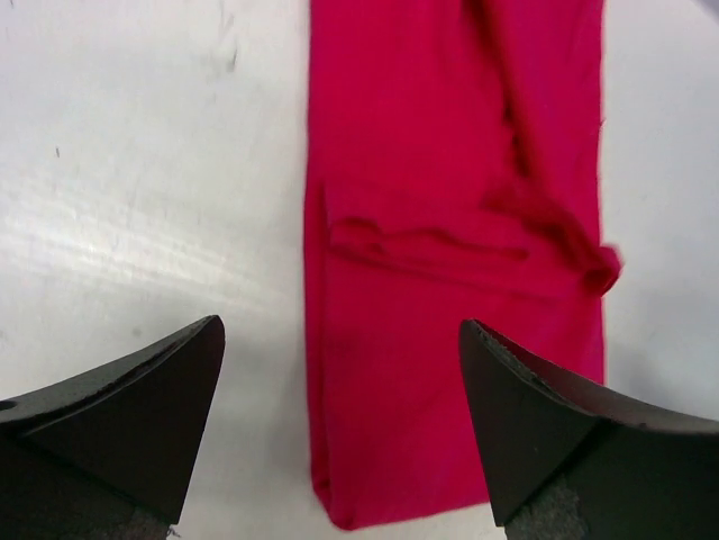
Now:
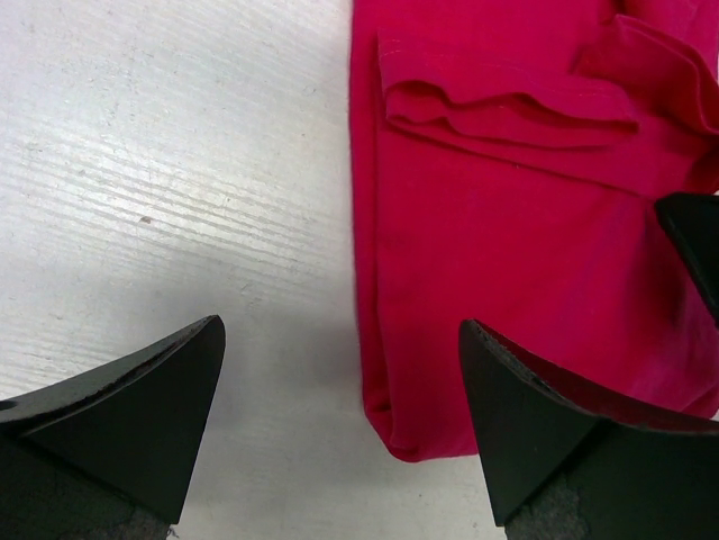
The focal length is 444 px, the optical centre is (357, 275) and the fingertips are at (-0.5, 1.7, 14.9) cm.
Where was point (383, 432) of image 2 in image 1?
[325, 505]
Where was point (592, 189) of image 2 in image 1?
[501, 296]
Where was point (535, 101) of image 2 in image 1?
[449, 235]
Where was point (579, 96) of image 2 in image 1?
[485, 228]
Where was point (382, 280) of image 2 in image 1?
[327, 374]
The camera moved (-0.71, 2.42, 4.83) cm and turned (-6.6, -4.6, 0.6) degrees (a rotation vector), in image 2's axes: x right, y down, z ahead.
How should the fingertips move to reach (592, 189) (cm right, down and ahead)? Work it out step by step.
Match in image 1: (501, 296)
Lens distortion: small
Without the rotation = (501, 296) rotated by (6.6, 4.6, -0.6) degrees = (542, 243)
Shift in y = 243 − 189 = 54 px
Pixels from centre = 243 − 275 = -32 px
Depth = (focal length × move down − pixels from centre × move ahead) ÷ shift = (444 × 2.42 − (-32) × 4.83) ÷ 54 = (1074.48 − (-154.56)) ÷ 54 = 1229.04 ÷ 54 = 22.8 cm
Right of the camera = (x − centre x) × depth ÷ focal length = (592 − 357) × 22.8 ÷ 444 = 12.1 cm
Down from the camera = (y − centre y) × depth ÷ focal length = (189 − 275) × 22.8 ÷ 444 = -4.4 cm
Offset = (right, down, depth) − fingertips = (12.1, -4.4, 22.8) − (-0.5, 1.7, 14.9) = (12.6, -6.1, 7.9) cm
Would closing now pinch that exact spot? no
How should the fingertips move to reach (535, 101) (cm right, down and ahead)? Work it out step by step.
Match in image 1: (449, 235)
Lens distortion: small
Without the rotation = (449, 235) rotated by (6.6, 4.6, -0.6) degrees = (488, 180)
Shift in y = 180 − 101 = 79 px
Pixels from centre = 180 − 275 = -95 px
Depth = (focal length × move down − pixels from centre × move ahead) ÷ shift = (444 × 2.42 − (-95) × 4.83) ÷ 79 = (1074.48 − (-458.85)) ÷ 79 = 1533.33 ÷ 79 = 19.4 cm
Right of the camera ≈ 7.9 cm
Down from the camera ≈ -7.7 cm
Offset = (right, down, depth) − fingertips = (7.9, -7.7, 19.4) − (-0.5, 1.7, 14.9) = (8.4, -9.4, 4.5) cm
Would closing now pinch that exact spot? no
